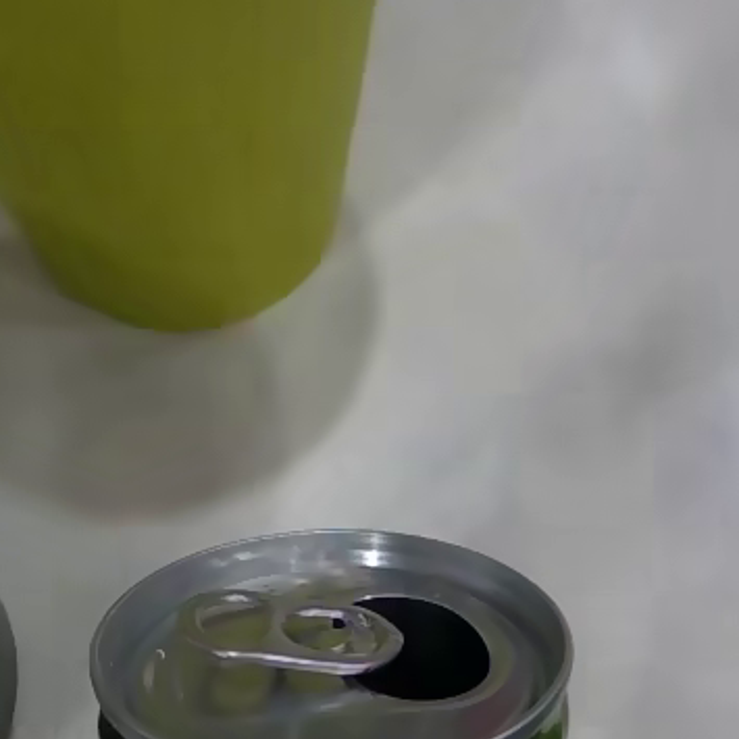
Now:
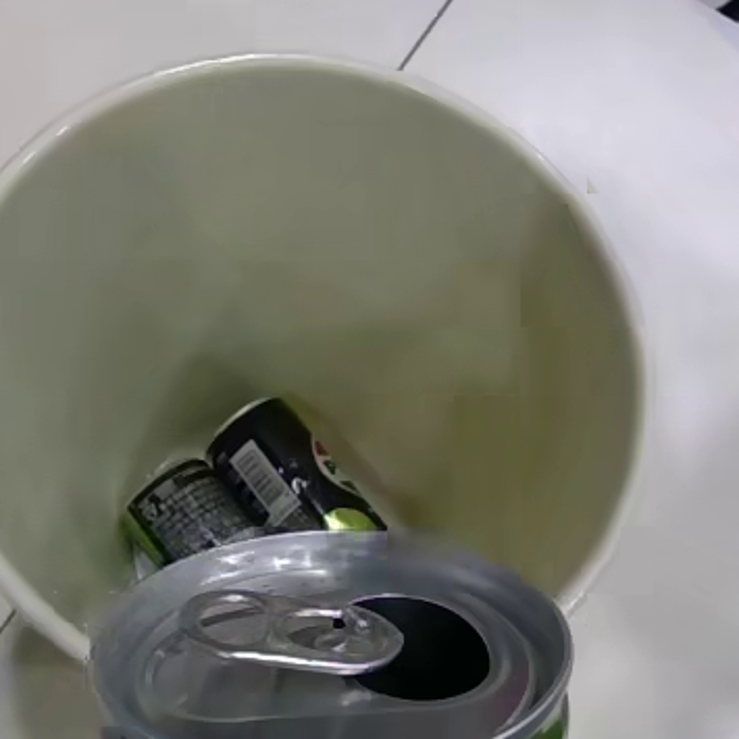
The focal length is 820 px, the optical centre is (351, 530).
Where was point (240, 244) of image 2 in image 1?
out of view
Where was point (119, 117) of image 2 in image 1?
out of view
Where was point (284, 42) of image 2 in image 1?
out of view
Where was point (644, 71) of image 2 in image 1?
out of view
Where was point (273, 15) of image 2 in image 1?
out of view
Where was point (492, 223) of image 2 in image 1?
out of view
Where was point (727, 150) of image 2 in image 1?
out of view
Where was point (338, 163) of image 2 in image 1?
out of view
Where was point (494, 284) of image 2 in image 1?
out of view
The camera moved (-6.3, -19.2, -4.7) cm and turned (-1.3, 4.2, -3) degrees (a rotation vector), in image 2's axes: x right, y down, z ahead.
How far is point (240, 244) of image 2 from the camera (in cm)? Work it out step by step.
Same point in image 1: out of view, so can't triangulate
Depth ≈ 32.5 cm
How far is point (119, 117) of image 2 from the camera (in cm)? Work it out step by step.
Same point in image 1: out of view, so can't triangulate
Depth ≈ 25.0 cm
